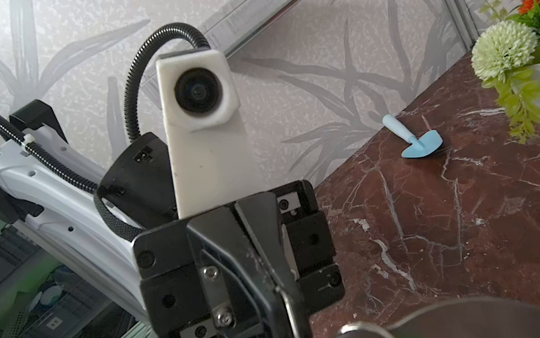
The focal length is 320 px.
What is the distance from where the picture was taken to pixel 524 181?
14.83 inches

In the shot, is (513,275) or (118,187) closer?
(118,187)

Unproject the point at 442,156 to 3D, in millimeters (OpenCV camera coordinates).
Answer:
(291, -19, 517)

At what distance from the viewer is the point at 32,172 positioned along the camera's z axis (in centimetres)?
32.8

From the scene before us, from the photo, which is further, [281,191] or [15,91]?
[15,91]

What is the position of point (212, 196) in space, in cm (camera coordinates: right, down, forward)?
(-3.0, 1.4, 18.1)

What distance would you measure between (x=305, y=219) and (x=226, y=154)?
0.06 meters

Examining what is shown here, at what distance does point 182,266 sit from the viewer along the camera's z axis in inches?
6.40

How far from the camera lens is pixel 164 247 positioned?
0.16m

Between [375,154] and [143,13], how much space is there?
543 millimetres

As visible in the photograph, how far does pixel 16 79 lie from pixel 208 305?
2.380ft

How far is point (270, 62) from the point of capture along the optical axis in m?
0.74

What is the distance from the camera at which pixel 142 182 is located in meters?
0.23

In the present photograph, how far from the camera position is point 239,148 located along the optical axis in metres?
0.18

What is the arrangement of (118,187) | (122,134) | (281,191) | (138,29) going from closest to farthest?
1. (281,191)
2. (118,187)
3. (138,29)
4. (122,134)

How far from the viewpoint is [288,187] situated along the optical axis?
19.8 centimetres

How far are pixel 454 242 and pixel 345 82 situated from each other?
0.48 metres

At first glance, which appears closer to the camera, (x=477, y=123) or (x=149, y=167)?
(x=149, y=167)

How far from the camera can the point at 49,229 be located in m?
0.40

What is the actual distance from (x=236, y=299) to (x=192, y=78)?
99mm

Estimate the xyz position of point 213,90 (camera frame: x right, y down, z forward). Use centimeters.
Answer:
(-2.7, -3.6, 16.1)

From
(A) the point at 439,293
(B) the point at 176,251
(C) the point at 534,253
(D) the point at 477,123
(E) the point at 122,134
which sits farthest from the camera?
(E) the point at 122,134

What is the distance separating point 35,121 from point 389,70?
0.70m
